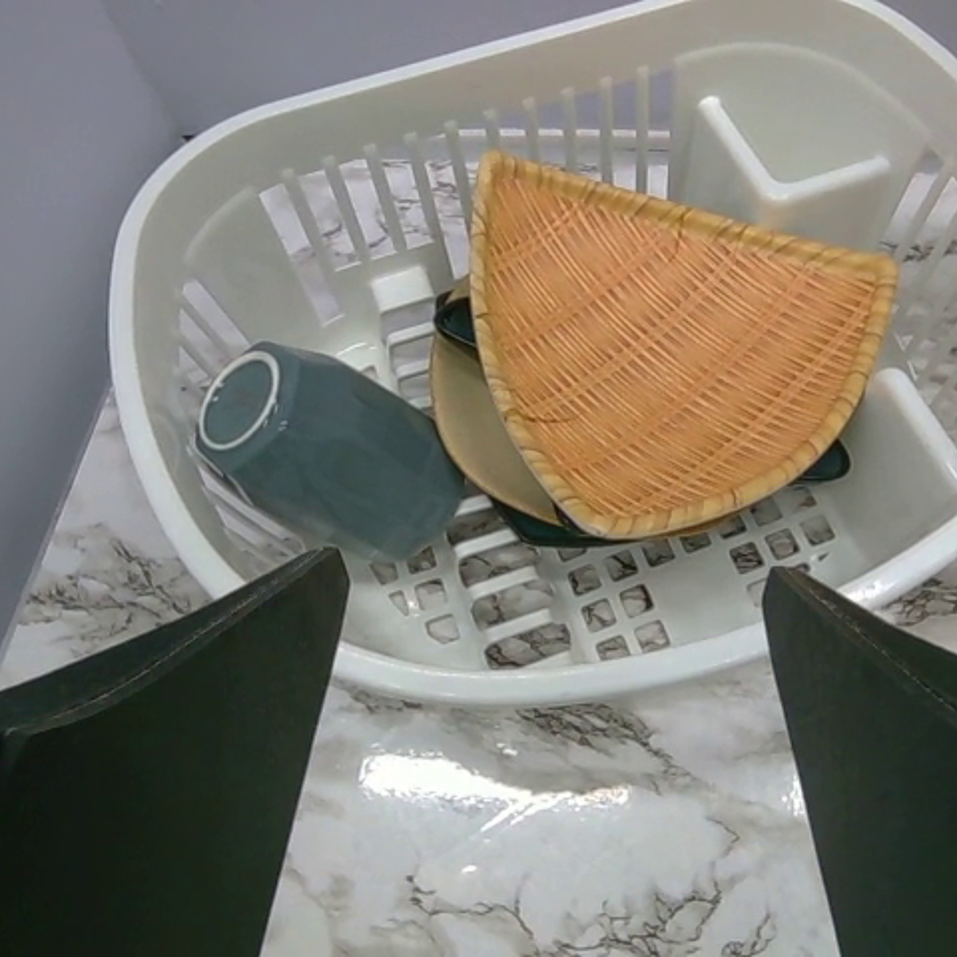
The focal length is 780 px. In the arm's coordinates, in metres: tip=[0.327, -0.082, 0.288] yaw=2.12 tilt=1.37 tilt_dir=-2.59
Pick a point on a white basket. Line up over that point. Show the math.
White basket: pixel (826, 120)
Going straight down, the gripper lands at: (568, 715)
Offset right in the image ≈ 0.143 m
Offset up in the image ≈ 0.331 m
Image right, in the arm's axes = (cos(yaw), sin(yaw)) = (cos(2.12), sin(2.12)) = (-0.522, 0.853)
Image up, in the arm's axes = (-sin(yaw), cos(yaw)) = (-0.853, -0.522)
Move = offset right · image right + offset up · image up = 0.143 · (-0.522, 0.853) + 0.331 · (-0.853, -0.522) = (-0.357, -0.051) m
Target = tip + move = (0.327, -0.082) + (-0.357, -0.051) = (-0.030, -0.133) m
Length of the move = √((-0.357)² + (-0.051)²) = 0.361 m
Lined up before the move (within 0.02 m)? 0.361 ≥ 0.02, so no
